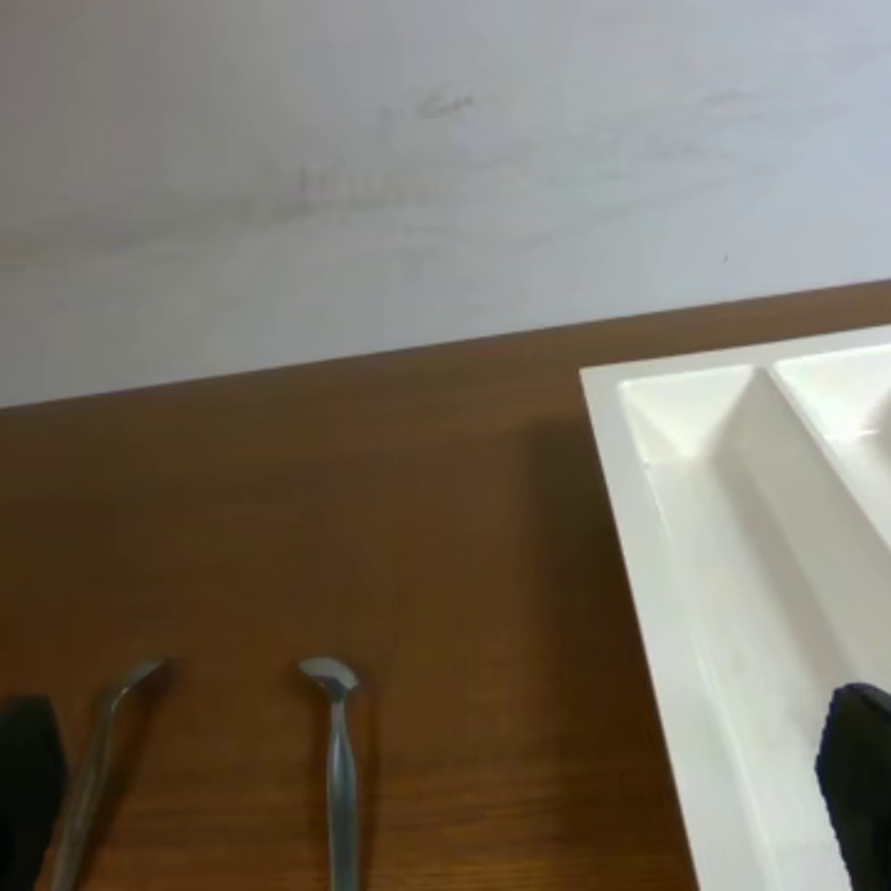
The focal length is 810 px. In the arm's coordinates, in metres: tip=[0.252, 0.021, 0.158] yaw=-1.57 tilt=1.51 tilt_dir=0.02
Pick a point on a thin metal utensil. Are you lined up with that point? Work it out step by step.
Thin metal utensil: pixel (337, 679)
Where the gripper would land if lowered straight down: below the picture
Gap right in the picture: about -0.074 m
Gap up in the picture: about 0.173 m
Picture right, in the arm's axes = (cos(yaw), sin(yaw)) = (cos(-1.57), sin(-1.57)) = (0.001, -1.000)
Picture up, in the arm's axes = (-sin(yaw), cos(yaw)) = (1.000, 0.001)
Move = gap right * picture right + gap up * picture up = -0.074 * (0.001, -1.000) + 0.173 * (1.000, 0.001) = (0.173, 0.074) m
Target = tip + move = (0.252, 0.021) + (0.173, 0.074) = (0.425, 0.095) m
Length of the move = sqrt(0.173^2 + 0.074^2) = 0.188 m
Lined up (within 0.02 m)? 0.188 >= 0.02, so no
